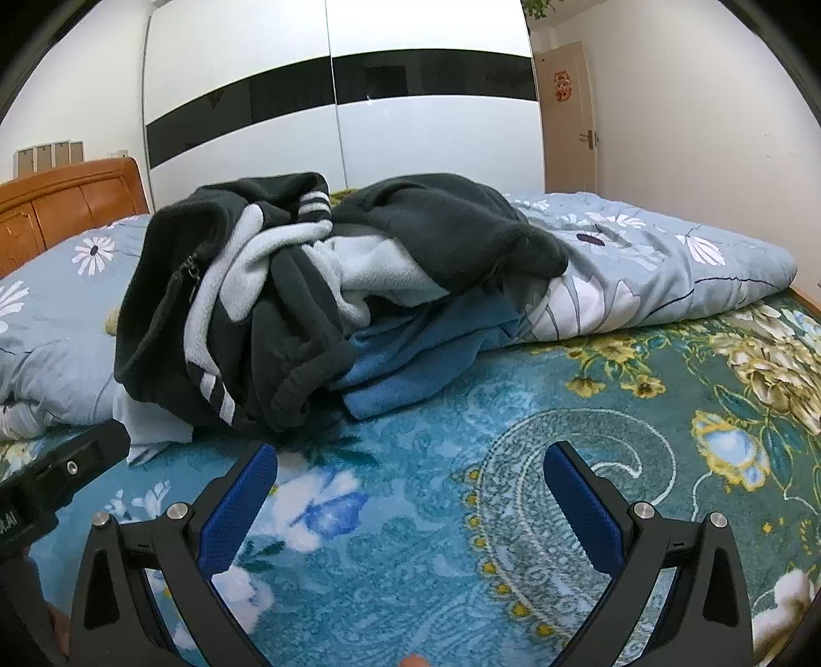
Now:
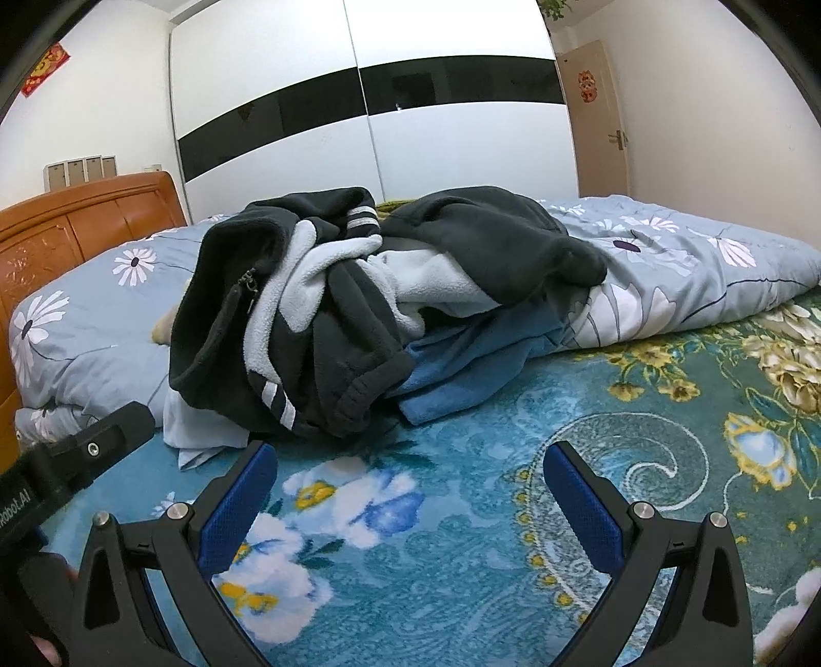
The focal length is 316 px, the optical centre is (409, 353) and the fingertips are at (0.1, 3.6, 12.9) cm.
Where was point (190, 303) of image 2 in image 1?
[135, 292]
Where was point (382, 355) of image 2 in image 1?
[320, 345]
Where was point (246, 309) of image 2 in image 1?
[188, 297]
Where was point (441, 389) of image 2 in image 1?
[387, 382]
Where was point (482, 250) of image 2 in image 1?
[430, 234]
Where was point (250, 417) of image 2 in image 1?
[192, 411]
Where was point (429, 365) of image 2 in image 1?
[374, 357]
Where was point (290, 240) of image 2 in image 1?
[235, 224]
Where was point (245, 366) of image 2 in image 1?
[184, 356]
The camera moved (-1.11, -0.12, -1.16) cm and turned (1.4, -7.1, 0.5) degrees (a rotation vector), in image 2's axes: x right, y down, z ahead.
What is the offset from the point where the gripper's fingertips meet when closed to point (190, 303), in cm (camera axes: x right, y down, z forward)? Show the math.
In image 1: (135, 292)
Lens distortion: too large to triangulate
Depth by eye ≈ 21.5 cm
Right of the camera ≈ -18.3 cm
Down from the camera ≈ -4.1 cm
Offset = (right, down, depth) - fingertips = (-18.3, -4.1, 21.5) - (0.1, 3.6, 12.9) = (-18.4, -7.7, 8.6) cm
Between the fingers? no
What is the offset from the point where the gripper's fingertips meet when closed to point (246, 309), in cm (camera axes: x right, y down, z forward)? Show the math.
In image 1: (188, 297)
Lens distortion: too large to triangulate
Depth by eye ≈ 19.9 cm
Right of the camera ≈ -11.4 cm
Down from the camera ≈ -3.1 cm
Offset = (right, down, depth) - fingertips = (-11.4, -3.1, 19.9) - (0.1, 3.6, 12.9) = (-11.5, -6.7, 7.0) cm
Between the fingers? no
